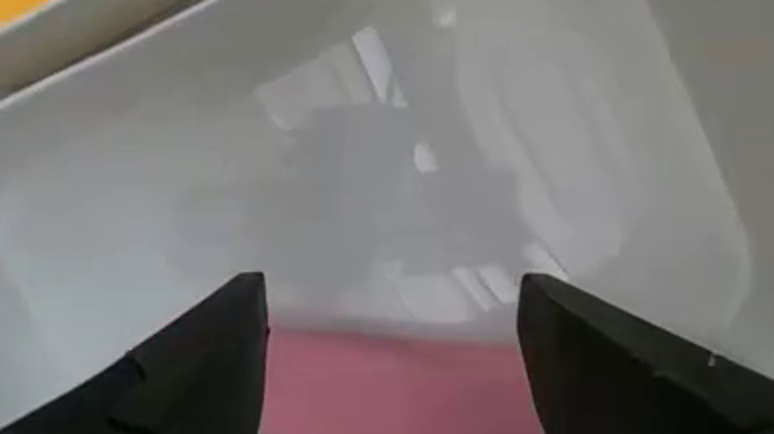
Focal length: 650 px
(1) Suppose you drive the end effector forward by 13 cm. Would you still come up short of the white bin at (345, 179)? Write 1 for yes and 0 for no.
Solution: 0
